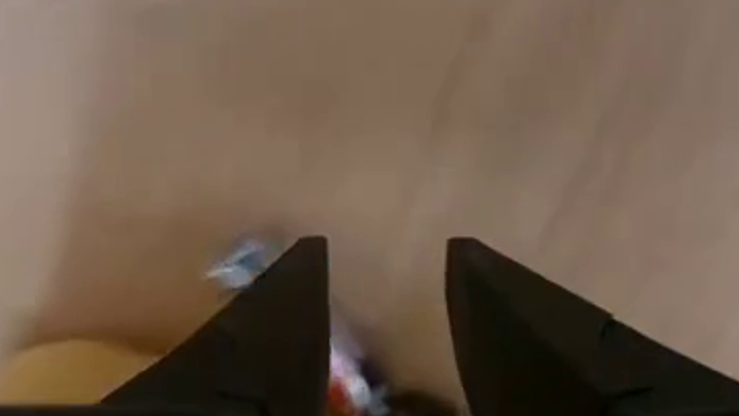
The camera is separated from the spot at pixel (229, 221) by 14.2 centimeters.
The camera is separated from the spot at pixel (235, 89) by 13.0 centimeters.
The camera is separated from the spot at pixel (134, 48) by 12.6 centimeters.
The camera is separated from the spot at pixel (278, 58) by 12.7 centimeters.
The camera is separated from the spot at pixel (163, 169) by 13.7 centimeters.
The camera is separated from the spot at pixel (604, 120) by 13.4 centimeters.
